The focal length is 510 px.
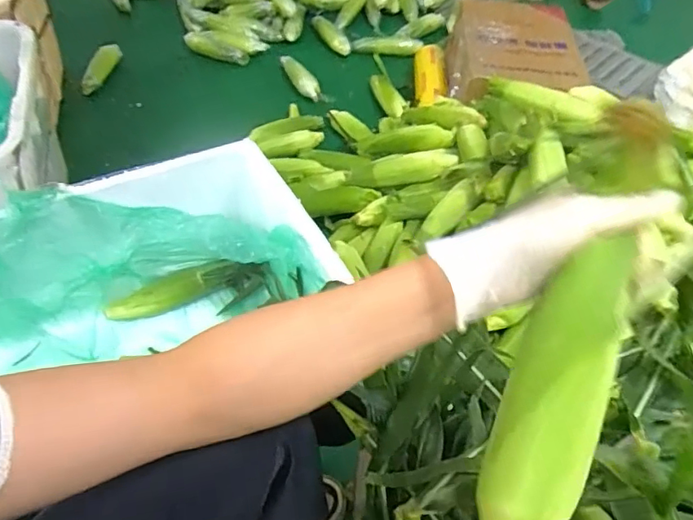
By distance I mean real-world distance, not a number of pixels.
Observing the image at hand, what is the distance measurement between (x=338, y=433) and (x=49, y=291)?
1.932 feet

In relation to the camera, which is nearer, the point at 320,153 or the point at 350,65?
the point at 320,153

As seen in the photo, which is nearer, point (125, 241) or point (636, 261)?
point (636, 261)

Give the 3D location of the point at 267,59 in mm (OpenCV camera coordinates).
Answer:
(-245, -613, 1584)

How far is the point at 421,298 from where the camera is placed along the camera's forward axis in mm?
335

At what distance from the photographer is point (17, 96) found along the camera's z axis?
837mm

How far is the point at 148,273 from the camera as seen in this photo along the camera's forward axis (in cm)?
93.9

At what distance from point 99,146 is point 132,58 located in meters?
0.33

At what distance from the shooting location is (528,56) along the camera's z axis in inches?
53.60

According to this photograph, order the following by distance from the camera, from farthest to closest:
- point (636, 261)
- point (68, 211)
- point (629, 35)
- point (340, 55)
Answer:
point (629, 35), point (340, 55), point (68, 211), point (636, 261)

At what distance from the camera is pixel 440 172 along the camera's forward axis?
108.3cm

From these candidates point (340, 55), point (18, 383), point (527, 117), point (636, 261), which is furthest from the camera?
point (340, 55)

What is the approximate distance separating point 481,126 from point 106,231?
0.81 metres

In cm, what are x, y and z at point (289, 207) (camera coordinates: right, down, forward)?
(-9.9, -8.8, 87.5)

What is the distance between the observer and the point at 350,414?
19.02 inches

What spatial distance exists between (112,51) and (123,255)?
0.78 m

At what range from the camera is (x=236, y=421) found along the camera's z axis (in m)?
0.33

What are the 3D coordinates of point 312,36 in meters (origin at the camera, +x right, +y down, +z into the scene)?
(-0.115, -0.743, 1.733)

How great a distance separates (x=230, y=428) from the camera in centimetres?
33.7

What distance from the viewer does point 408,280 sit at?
0.34 meters

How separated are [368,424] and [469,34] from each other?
48.30 inches

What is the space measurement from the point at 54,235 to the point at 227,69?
0.94m
